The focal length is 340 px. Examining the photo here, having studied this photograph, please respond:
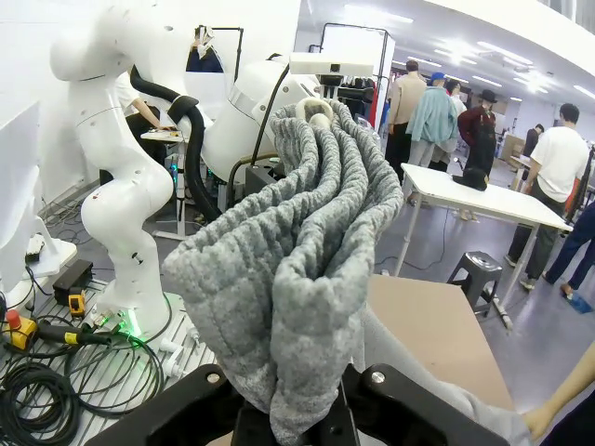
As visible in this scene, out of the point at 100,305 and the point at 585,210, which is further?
the point at 585,210

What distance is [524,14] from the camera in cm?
283.9

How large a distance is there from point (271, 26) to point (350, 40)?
1.226m

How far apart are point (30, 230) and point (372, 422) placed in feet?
3.203

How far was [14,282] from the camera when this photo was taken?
0.578 meters

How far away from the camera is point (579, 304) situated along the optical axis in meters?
2.332

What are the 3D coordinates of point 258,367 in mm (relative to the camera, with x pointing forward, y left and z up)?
(77, 9, -33)

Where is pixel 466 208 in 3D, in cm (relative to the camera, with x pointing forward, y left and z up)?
(171.5, -93.5, 13.4)

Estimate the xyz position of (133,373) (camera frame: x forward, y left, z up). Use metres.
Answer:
(0.650, 0.370, -0.318)

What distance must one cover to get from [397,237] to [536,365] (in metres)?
1.791

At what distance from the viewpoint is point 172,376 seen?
665 millimetres

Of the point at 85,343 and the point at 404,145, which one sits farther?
the point at 404,145

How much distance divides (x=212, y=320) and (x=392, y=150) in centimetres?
421.2

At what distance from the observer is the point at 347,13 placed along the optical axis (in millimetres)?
4458

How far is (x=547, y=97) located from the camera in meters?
5.003

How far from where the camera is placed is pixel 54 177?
2637mm

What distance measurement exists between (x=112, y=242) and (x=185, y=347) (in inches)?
12.22

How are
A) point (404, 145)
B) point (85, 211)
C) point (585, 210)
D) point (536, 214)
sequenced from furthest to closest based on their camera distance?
point (404, 145) > point (585, 210) > point (536, 214) > point (85, 211)

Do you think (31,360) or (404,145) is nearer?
(31,360)

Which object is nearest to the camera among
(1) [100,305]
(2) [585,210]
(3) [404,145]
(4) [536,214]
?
(1) [100,305]

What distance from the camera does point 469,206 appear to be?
170.5 cm

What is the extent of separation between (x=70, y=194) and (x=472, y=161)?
4406mm

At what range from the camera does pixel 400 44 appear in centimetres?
524.8
